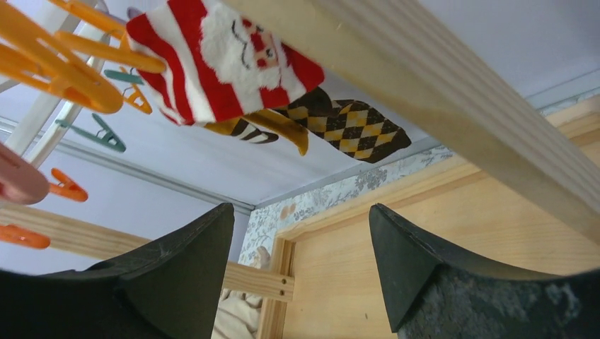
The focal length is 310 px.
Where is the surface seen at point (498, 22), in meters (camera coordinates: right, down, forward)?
(0.191, -0.147, 0.296)

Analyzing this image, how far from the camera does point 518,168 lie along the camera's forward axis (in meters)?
0.122

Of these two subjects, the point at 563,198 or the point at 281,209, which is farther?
the point at 281,209

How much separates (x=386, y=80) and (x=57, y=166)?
96.6cm

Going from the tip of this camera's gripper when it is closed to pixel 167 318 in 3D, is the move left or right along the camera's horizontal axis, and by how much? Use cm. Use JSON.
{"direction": "left", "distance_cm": 3.4}

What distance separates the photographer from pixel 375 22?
87 mm

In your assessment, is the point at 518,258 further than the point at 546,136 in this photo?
Yes

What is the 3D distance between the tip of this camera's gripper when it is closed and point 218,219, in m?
0.042

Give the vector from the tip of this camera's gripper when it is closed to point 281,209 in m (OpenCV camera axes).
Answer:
(-0.055, 0.078, 0.665)

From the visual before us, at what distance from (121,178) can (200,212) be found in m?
0.244

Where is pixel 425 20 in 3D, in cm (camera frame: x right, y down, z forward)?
(4.2, -5.3, 10.5)

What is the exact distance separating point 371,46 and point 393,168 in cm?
44.9

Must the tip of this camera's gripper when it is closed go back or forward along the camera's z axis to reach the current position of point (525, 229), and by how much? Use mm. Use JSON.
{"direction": "forward", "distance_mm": 156}

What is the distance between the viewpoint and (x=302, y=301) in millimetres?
574

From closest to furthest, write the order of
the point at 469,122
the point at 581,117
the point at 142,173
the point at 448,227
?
the point at 469,122, the point at 581,117, the point at 448,227, the point at 142,173

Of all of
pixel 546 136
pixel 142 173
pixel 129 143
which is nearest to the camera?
pixel 546 136

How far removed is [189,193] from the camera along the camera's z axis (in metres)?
0.950

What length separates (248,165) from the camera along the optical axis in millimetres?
727

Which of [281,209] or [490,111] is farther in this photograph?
[281,209]

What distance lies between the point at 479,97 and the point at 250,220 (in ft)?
3.015

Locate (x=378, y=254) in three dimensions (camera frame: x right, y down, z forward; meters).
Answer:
(0.033, 0.035, 0.132)

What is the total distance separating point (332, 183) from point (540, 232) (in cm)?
40.1

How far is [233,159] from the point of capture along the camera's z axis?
0.711m

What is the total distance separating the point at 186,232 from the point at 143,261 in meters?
0.026

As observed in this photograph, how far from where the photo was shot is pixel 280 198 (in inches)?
33.30

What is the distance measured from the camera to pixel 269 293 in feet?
1.930

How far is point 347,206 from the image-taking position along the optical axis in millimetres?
506
